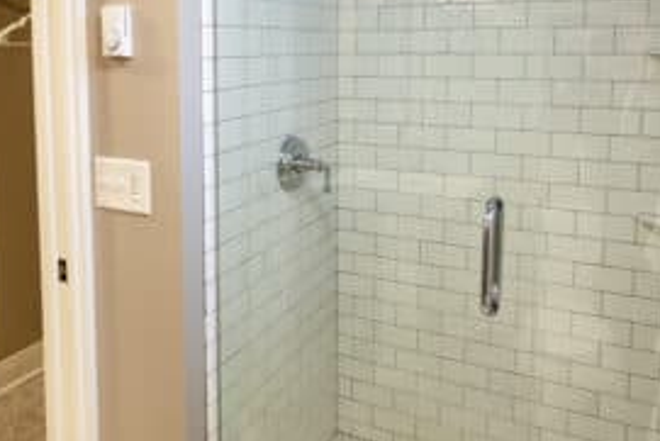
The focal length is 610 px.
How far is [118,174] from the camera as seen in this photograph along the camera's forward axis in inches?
63.9

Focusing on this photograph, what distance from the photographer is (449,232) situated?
7.50 feet

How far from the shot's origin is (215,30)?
1606mm

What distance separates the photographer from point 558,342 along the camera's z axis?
2294mm

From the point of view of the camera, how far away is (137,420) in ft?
5.86

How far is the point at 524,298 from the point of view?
228 cm

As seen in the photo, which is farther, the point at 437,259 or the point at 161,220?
the point at 437,259

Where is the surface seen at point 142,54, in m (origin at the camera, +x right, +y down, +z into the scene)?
(-0.49, -0.43, 1.51)

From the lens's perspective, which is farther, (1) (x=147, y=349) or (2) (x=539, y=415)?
(2) (x=539, y=415)

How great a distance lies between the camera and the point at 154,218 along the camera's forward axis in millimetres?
1618

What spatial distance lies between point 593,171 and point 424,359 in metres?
0.91

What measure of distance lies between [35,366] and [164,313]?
5.92 ft

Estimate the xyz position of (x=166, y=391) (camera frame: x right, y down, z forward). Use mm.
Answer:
(-454, 450, 1732)

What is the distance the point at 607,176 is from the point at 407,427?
3.92 feet

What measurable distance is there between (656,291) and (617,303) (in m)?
0.12

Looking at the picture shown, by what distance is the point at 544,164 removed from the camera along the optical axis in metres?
2.17

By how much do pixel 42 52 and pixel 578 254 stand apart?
183 cm

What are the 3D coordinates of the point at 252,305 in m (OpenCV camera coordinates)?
(-0.26, 0.26, 2.02)

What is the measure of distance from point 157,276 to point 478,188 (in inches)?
45.2

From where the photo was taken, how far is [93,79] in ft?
5.19

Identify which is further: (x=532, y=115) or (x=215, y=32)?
(x=532, y=115)
